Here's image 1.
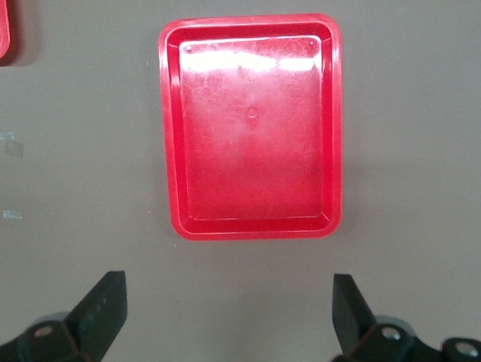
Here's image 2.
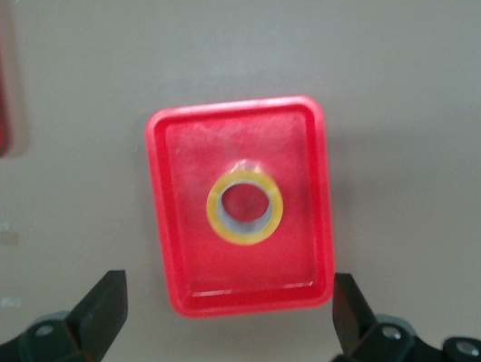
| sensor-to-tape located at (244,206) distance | 22.3 in |
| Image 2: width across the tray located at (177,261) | 10.4 in |
